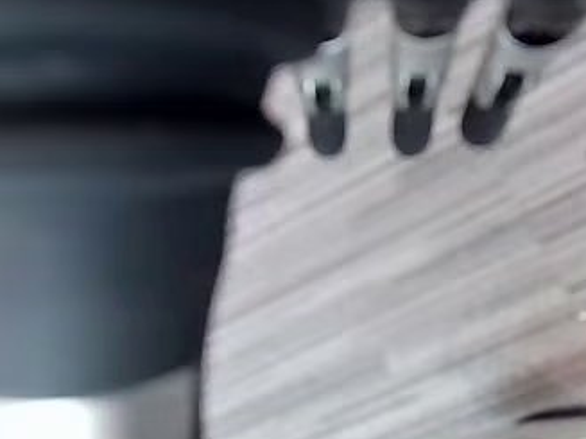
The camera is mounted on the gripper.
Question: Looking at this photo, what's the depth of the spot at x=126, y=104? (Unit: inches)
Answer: Looking through the camera, the spot at x=126, y=104 is about 2.5 in away.

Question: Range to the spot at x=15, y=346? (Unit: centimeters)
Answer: Looking through the camera, the spot at x=15, y=346 is about 9.3 cm away.

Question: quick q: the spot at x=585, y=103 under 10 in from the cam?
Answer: No

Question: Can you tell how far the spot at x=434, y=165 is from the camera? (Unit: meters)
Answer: The spot at x=434, y=165 appears at a camera distance of 0.706 m.

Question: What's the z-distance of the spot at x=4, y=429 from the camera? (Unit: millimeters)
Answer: The spot at x=4, y=429 lies at roughly 113 mm from the camera.

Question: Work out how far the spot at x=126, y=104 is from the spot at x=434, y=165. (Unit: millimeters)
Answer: The spot at x=126, y=104 and the spot at x=434, y=165 sit about 677 mm from each other.

